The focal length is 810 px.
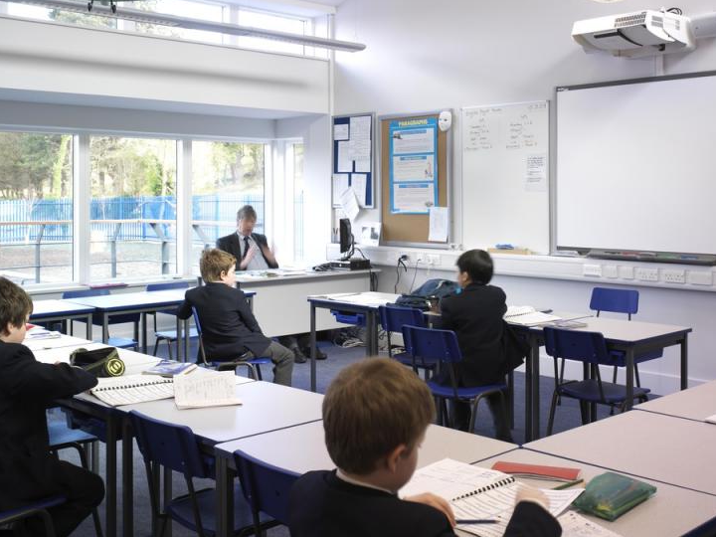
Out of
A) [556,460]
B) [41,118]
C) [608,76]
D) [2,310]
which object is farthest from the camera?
[41,118]

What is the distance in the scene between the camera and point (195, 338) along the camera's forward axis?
7023mm

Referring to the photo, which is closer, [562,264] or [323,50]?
[562,264]

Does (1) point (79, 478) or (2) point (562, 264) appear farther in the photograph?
(2) point (562, 264)

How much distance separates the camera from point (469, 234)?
7.31m

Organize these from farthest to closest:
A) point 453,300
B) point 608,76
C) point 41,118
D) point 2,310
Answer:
point 41,118, point 608,76, point 453,300, point 2,310

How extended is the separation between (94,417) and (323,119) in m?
6.08

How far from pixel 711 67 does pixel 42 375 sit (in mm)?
4938

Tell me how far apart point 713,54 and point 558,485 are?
4.63 meters

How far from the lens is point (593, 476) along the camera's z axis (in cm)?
204

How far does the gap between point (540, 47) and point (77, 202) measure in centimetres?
453

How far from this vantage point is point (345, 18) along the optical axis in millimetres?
8420

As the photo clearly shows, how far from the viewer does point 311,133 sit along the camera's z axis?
28.7ft

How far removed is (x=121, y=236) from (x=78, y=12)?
8.16 feet

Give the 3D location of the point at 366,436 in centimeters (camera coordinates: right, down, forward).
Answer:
(1, 29, 146)

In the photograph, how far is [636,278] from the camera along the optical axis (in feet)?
19.9

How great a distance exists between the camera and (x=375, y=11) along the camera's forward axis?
804cm

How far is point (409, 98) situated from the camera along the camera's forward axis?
7.74m

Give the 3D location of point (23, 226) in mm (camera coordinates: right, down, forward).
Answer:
(-3098, -396, 7484)

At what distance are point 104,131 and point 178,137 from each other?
0.85 m

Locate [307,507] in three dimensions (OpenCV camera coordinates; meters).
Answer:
(-0.09, 0.44, 1.54)

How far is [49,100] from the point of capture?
7.13m

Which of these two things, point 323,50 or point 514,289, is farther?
point 323,50
